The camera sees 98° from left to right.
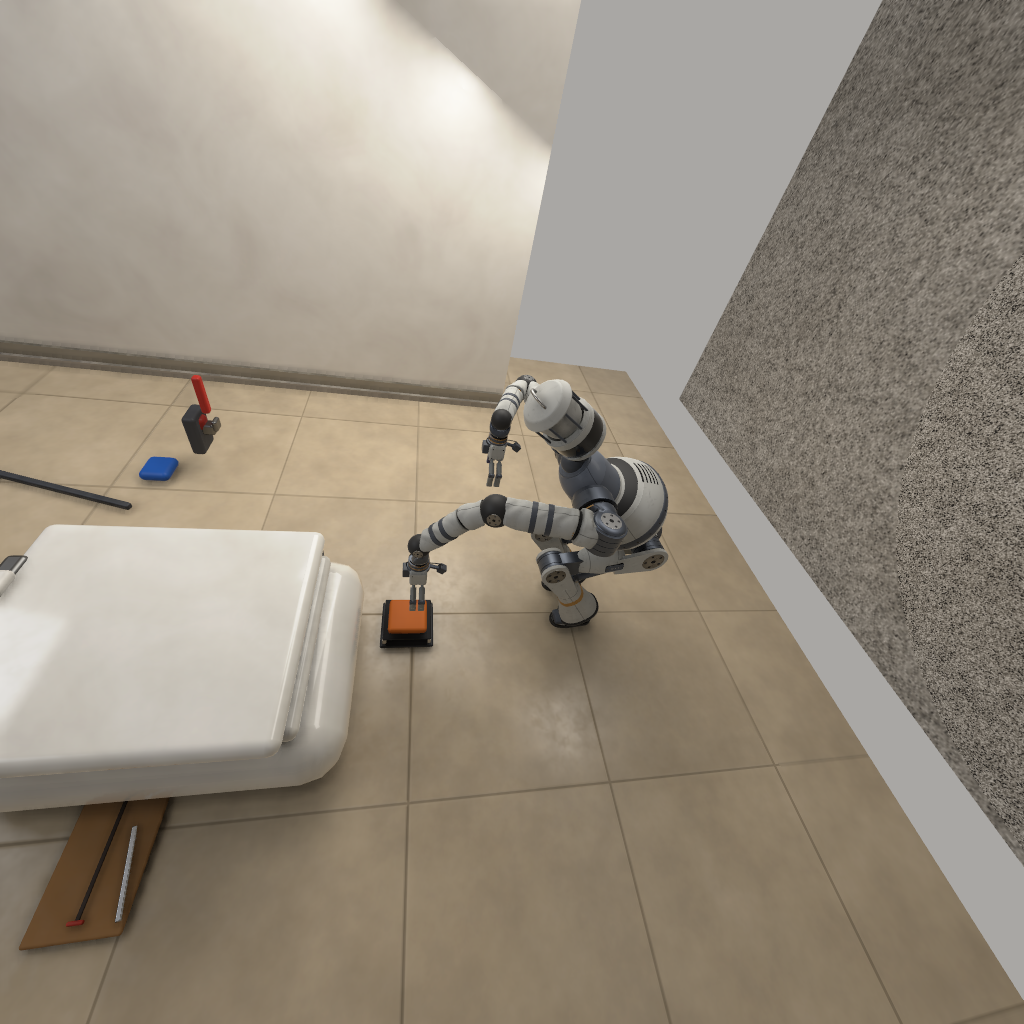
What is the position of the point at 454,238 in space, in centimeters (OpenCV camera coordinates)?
(-27.3, -129.8, 210.3)

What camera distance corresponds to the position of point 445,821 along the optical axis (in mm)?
1204

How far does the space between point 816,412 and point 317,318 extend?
256.4 centimetres

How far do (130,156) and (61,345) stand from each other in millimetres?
1039

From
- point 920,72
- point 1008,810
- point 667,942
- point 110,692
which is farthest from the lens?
point 920,72

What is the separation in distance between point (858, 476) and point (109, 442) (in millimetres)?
3319

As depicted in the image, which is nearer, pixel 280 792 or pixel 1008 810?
pixel 280 792

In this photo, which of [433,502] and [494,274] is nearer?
[433,502]

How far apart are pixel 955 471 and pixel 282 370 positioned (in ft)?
10.077

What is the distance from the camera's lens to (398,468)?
218.5cm

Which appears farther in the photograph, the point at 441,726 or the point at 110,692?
the point at 441,726

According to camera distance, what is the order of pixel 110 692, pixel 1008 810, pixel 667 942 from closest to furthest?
pixel 110 692
pixel 667 942
pixel 1008 810

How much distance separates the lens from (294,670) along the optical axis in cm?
110.4

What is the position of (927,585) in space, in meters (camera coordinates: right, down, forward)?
(1.598, 0.283, 1.705)

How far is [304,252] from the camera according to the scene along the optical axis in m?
2.064

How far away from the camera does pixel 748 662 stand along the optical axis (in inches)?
69.52

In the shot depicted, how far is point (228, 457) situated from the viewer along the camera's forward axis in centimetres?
201.6

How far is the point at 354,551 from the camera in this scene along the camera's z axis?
5.842 feet

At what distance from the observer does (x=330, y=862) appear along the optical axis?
3.608ft

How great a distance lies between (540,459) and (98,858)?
2.122m

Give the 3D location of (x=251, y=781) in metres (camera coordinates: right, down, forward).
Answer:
(-0.627, 0.649, 1.067)

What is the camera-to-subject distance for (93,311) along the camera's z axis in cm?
212.2

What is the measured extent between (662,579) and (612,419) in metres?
1.314
